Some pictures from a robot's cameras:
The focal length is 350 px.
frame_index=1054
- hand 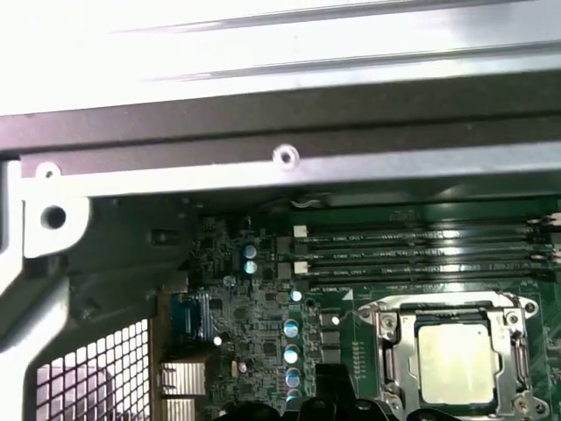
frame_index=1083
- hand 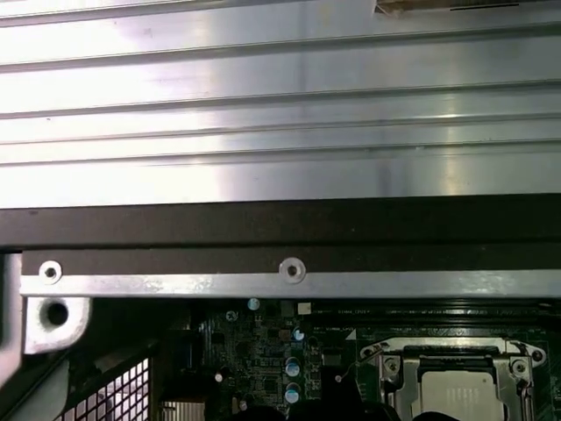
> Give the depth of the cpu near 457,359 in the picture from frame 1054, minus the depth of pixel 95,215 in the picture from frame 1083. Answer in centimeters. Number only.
11.7
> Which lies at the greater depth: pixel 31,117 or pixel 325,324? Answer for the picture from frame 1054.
pixel 325,324
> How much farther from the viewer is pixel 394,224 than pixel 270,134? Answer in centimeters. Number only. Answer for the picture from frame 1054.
13.0
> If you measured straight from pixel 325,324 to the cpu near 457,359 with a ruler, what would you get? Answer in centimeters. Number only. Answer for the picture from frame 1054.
7.3
